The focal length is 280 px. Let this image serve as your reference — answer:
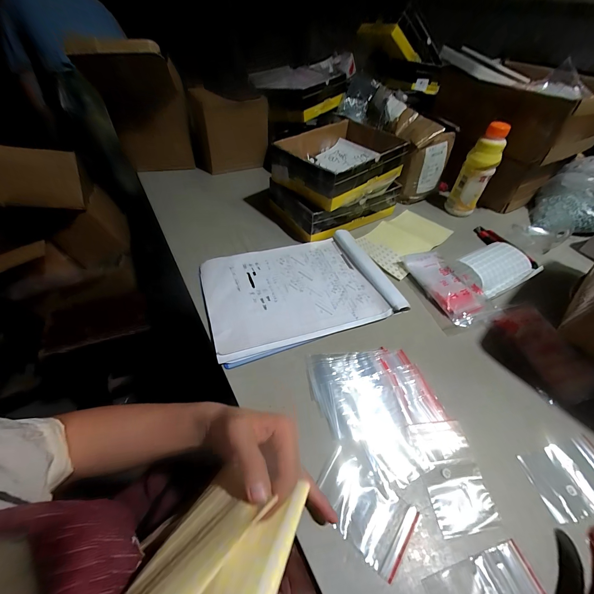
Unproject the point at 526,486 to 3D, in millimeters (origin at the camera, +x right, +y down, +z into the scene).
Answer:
(262, 216, 325)

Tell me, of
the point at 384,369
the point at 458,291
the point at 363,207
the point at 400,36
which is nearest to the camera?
the point at 384,369

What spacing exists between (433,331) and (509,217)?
0.45 metres

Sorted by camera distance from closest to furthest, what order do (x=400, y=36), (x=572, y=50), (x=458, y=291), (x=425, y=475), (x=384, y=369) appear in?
(x=425, y=475), (x=384, y=369), (x=458, y=291), (x=572, y=50), (x=400, y=36)

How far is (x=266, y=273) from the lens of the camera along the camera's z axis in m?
0.53

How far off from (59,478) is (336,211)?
0.56 metres

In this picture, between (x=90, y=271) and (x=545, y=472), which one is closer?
(x=545, y=472)

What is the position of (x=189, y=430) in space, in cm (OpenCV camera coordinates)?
(-12.3, 15.3, 32.5)

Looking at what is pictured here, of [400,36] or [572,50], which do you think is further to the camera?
[400,36]

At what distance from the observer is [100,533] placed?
0.24 m

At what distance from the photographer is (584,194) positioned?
0.62 metres

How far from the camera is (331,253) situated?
22.11 inches

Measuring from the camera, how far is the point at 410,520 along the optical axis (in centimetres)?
29.6

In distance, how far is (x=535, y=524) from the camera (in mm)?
301

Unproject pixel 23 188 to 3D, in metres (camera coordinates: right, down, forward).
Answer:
(-0.636, -0.253, 0.660)

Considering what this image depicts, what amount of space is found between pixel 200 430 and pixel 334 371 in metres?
0.19

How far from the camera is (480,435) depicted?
1.176ft

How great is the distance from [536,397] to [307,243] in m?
0.44

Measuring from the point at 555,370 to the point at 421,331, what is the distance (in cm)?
18.7

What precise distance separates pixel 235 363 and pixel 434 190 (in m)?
0.69

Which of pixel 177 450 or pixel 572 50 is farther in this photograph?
pixel 572 50

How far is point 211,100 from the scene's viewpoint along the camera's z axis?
0.69m

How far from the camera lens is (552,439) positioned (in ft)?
1.16
